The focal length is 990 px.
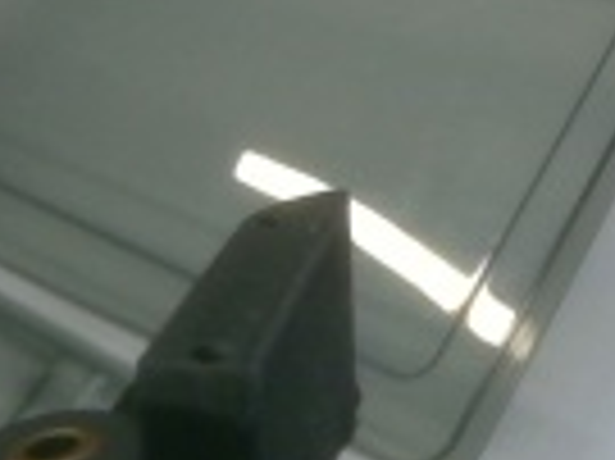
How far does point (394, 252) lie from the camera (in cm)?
19.5

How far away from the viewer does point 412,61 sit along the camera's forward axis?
21.9 cm

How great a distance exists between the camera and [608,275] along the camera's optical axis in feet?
0.582

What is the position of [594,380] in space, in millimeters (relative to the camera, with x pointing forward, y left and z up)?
(169, -50, -26)

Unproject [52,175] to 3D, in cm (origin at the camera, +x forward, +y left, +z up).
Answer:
(23.9, 5.6, 1.3)

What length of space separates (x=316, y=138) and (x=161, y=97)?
0.044 m

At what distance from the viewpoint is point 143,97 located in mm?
243

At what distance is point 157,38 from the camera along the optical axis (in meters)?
0.253

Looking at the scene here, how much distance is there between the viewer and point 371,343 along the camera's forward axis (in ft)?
0.607

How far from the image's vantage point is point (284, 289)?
0.083 metres

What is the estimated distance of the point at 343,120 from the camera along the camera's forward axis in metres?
0.218

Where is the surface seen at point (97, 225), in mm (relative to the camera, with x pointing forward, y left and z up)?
(226, 43, 1)

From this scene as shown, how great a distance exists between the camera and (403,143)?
0.209 metres
